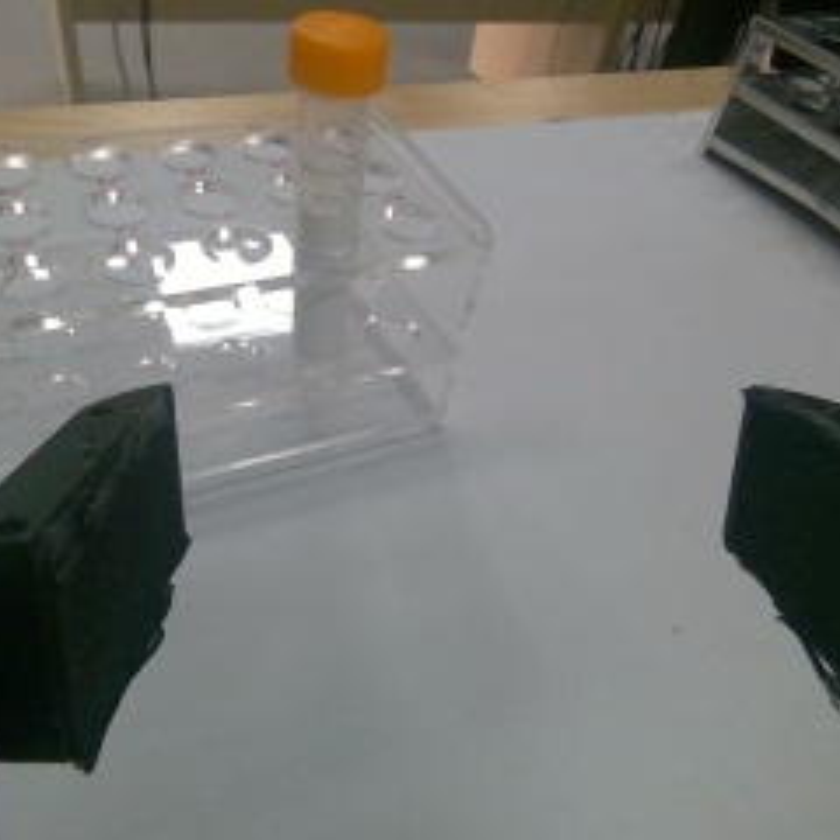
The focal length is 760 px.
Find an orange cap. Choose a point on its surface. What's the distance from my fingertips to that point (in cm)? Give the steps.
Where the fingertips would meet: at (444, 433), depth ~ 11.2 cm
Orange cap: at (337, 40), depth ~ 15.4 cm
Ahead = object depth - fingertip depth = 15.4 - 11.2 = 4.2 cm
Right of the fingertips ~ -1.8 cm
Down from the fingertips ~ -7.9 cm
Straight-line distance = sqrt(ahead**2 + right**2 + down**2) = sqrt(4.2**2 + (-1.8)**2 + (-7.9)**2) = 9.1 cm
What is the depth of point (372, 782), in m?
0.171
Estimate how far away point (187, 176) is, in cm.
20.5
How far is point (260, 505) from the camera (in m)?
0.221
